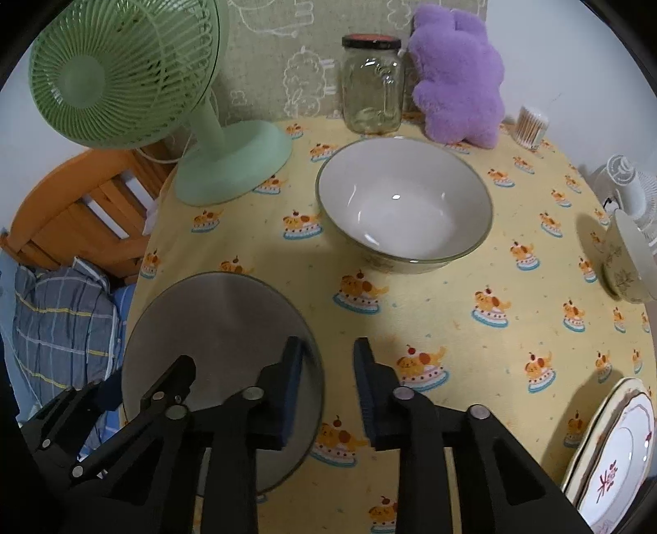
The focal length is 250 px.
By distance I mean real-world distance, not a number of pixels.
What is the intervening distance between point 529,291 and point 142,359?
31.0cm

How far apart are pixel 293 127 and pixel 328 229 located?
20.4 cm

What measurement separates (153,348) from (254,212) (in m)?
0.17

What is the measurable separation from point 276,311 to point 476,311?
157mm

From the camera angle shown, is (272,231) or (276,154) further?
(276,154)

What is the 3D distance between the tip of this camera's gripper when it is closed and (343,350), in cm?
5.2

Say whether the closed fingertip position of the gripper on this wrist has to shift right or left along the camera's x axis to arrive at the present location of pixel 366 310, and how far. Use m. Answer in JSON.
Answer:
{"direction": "right", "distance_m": 0.029}

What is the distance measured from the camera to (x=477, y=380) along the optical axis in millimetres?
155

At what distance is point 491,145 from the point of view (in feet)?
0.87

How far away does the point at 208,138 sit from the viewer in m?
0.25

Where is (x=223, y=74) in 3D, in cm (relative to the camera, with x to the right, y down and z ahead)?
(-15.1, -30.2, 25.3)

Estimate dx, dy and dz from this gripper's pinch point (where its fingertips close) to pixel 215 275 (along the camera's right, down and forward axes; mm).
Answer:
(-64, -40, 4)

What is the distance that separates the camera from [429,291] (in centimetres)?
19.1

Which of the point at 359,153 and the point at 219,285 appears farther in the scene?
the point at 359,153

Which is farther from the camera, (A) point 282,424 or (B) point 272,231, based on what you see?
(B) point 272,231

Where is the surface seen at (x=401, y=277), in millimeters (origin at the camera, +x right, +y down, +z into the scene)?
(61, -4, 199)

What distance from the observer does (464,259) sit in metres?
0.20

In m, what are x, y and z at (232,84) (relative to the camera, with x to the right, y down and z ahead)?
(-0.141, -0.294, 0.271)

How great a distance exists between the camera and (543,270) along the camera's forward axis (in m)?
0.19

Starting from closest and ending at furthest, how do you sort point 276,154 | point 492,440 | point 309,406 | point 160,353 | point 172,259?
point 492,440 < point 309,406 < point 160,353 < point 172,259 < point 276,154

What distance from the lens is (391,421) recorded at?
0.07m

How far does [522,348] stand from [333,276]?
17.6cm

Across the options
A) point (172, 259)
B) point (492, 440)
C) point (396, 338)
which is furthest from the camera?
point (172, 259)

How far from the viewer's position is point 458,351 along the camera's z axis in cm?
16.7

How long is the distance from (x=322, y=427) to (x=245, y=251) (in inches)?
6.45

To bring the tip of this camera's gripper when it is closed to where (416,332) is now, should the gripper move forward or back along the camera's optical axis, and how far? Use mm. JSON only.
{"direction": "forward", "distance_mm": 49}

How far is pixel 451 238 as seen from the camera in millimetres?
179
